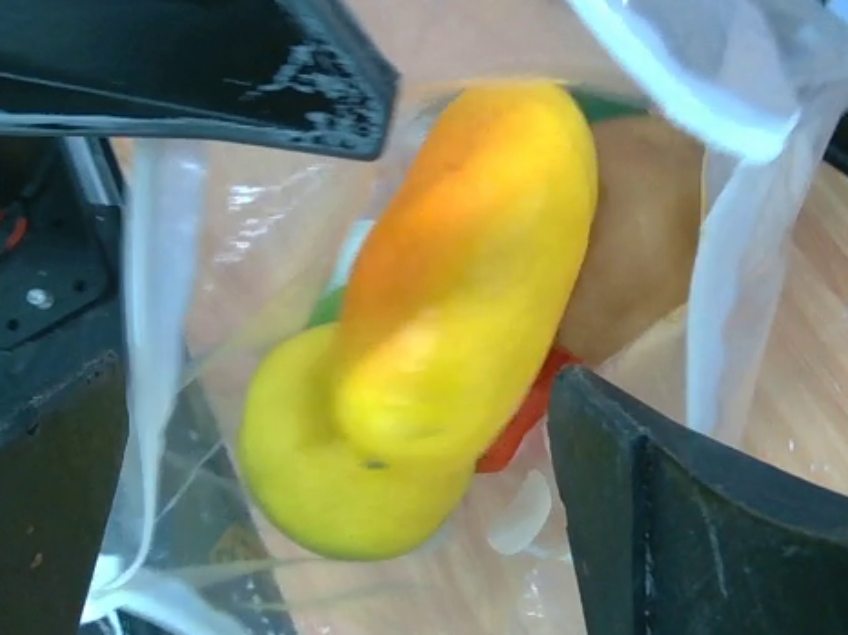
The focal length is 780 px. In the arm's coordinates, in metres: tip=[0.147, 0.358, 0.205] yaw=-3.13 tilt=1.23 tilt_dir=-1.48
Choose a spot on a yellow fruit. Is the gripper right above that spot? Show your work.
Yellow fruit: at (361, 510)
Where the gripper would land: (386, 416)
Offset right in the image ≈ -0.017 m
Offset up in the image ≈ -0.020 m
Image right, in the arm's axes = (cos(yaw), sin(yaw)) = (cos(-3.13), sin(-3.13)) = (-1.000, -0.012)
Image up, in the arm's axes = (-sin(yaw), cos(yaw)) = (0.012, -1.000)
Move = offset right × image right + offset up × image up = -0.017 × (-1.000, -0.012) + (-0.020) × (0.012, -1.000) = (0.017, 0.020) m
Goal = tip + move = (0.147, 0.358) + (0.017, 0.020) = (0.164, 0.378) m
Distance to move = √(0.017² + 0.020²) = 0.026 m
Lined up (within 0.02 m)? 0.026 ≥ 0.02, so no
